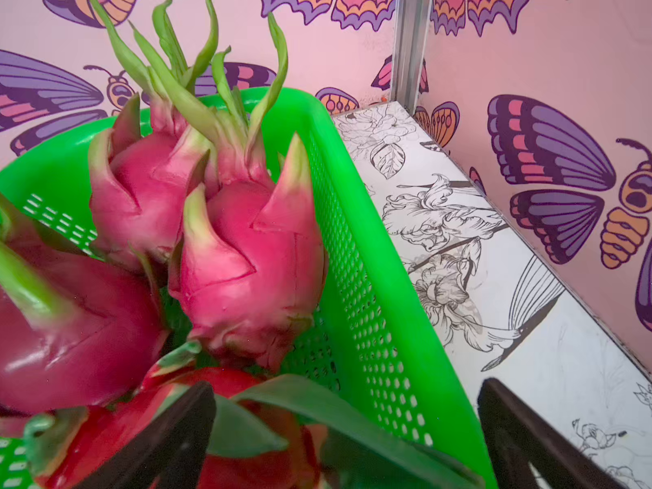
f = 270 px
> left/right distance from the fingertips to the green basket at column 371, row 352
Around 1.6 cm to the right.
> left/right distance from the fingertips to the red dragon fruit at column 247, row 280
Around 5.9 cm to the left.
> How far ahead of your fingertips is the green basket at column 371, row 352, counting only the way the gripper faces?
Roughly 6.4 cm.
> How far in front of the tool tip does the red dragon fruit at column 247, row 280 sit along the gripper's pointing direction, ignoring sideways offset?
Something like 7.3 cm.
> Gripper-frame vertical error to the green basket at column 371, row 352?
You'd move 4.9 cm down.
